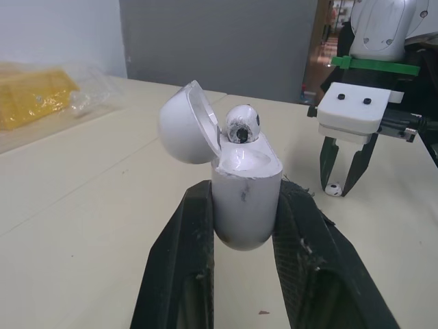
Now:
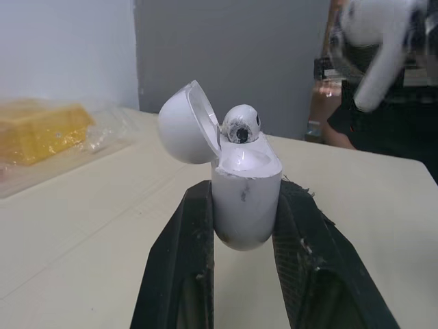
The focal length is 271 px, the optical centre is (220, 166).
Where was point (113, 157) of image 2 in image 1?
[98, 122]
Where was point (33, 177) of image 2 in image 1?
[12, 140]
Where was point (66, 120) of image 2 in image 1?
[46, 82]
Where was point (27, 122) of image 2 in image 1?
[2, 83]
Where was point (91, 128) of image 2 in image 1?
[74, 93]
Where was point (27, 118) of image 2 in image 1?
[2, 78]
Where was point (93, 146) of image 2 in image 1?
[76, 110]
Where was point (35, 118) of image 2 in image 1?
[12, 79]
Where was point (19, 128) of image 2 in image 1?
out of view
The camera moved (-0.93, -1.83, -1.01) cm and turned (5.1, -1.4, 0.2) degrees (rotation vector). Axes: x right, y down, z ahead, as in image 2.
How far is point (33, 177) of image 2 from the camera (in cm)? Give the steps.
Match in image 1: (12, 140)
Lens distortion: too large to triangulate
Estimated depth: about 41.7 cm
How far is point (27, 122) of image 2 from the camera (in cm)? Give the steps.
Match in image 1: (2, 83)
Lens distortion: too large to triangulate
Estimated depth: about 46.1 cm
